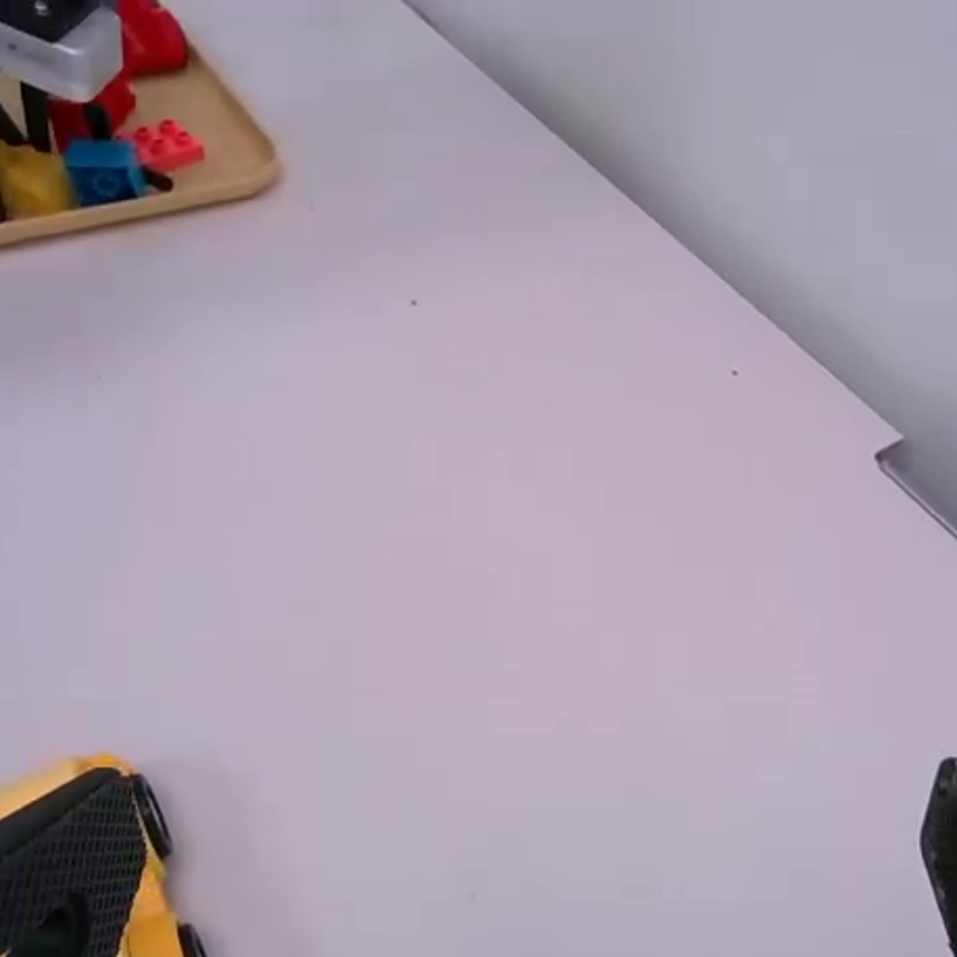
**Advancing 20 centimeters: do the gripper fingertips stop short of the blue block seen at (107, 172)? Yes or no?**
yes

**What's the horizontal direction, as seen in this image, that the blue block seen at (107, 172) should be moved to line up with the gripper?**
right

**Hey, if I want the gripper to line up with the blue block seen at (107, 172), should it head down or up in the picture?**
up

